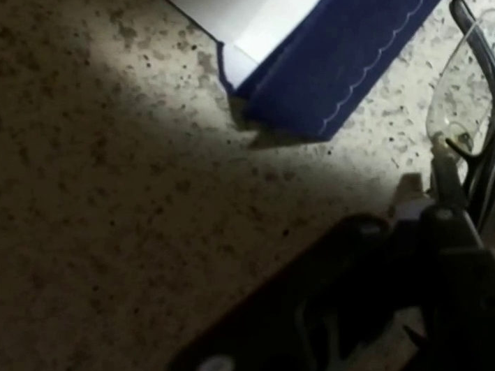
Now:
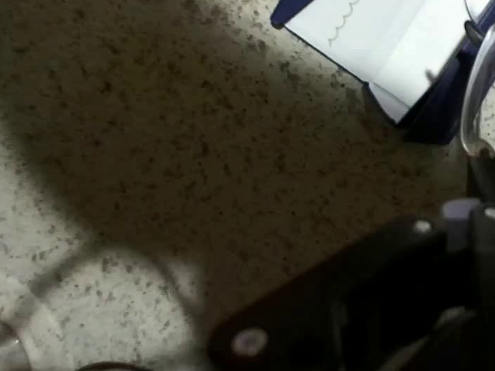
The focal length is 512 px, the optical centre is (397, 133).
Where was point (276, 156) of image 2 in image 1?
[95, 142]
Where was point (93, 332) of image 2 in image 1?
out of view
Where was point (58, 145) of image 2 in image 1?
out of view
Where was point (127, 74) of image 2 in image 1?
out of view
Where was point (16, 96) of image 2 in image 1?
out of view
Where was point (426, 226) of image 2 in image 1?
on the gripper
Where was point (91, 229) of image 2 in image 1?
out of view
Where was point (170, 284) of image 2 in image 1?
out of view
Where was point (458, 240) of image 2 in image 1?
on the gripper
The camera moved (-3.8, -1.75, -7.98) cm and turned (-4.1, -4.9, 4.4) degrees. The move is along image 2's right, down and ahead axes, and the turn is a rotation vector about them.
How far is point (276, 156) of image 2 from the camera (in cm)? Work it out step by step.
In image 1: (95, 142)
Lens distortion: small
Corrected for the turn = (95, 142) rotated by (4.1, 4.9, -4.4) degrees = (151, 126)
Parallax in x = 151 - 276 = -125 px
Pixels from centre = 151 - 397 = -246 px
Depth = (focal length * move right - pixels from centre * move ahead) / parallax = (512 * (-3.8) - (-246) * (-7.98)) / (-125) = (-1945.6 - 1963.08) / (-125) = -3908.68 / (-125) = 31.3 cm
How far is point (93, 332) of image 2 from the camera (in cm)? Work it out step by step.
In image 1: out of view, so can't triangulate
Depth by eye ≈ 36.6 cm
